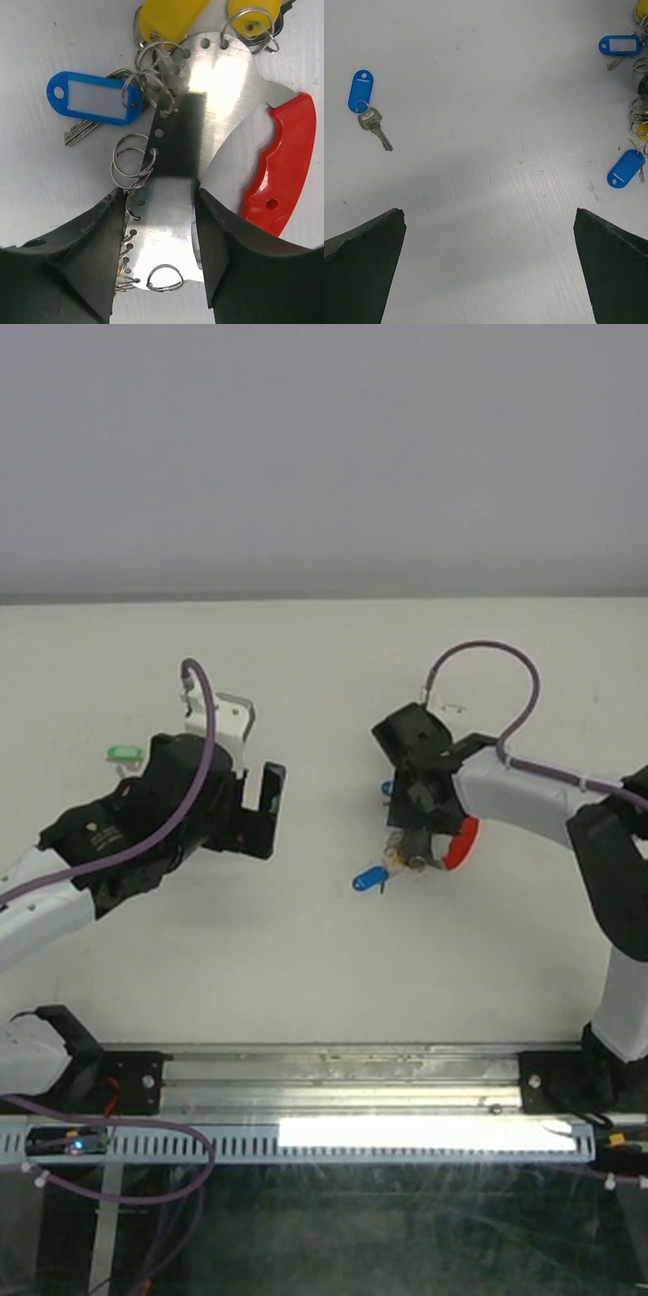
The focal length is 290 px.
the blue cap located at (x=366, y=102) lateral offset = Left 0.137 meters
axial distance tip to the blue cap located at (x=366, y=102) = 0.178 meters
